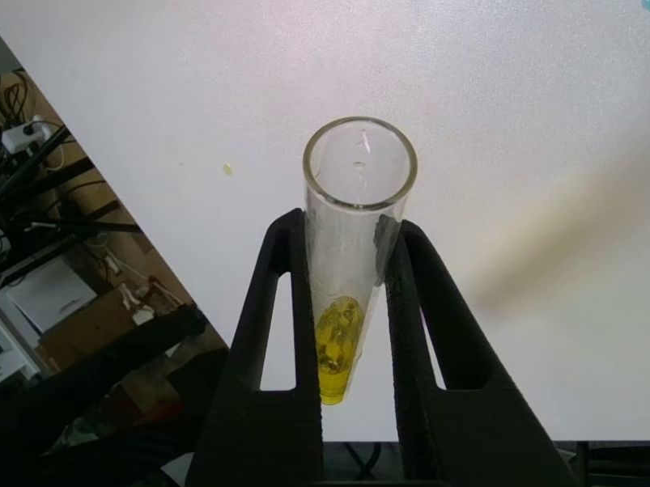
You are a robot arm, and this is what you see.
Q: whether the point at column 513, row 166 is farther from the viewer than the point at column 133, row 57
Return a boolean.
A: False
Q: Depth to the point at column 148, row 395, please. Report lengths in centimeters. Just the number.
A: 312
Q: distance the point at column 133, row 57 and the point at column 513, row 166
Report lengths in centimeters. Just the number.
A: 25
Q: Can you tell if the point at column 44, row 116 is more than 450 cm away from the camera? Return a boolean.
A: False
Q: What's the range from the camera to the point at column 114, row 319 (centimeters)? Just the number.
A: 237
